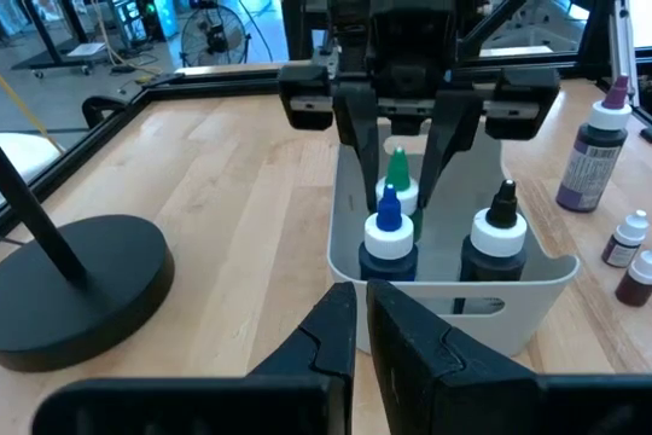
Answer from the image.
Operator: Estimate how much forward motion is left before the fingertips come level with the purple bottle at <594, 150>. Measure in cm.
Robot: 23.0
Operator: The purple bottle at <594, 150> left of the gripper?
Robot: No
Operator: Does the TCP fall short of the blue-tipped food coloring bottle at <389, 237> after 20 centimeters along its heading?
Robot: No
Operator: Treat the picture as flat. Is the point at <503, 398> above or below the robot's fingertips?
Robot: Below
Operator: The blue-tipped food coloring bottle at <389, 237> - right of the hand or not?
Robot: Yes
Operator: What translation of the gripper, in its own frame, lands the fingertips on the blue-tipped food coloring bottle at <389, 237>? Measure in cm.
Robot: 2.6 right / 2.4 down / 9.9 forward
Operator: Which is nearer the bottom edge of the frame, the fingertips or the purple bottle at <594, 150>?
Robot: The fingertips
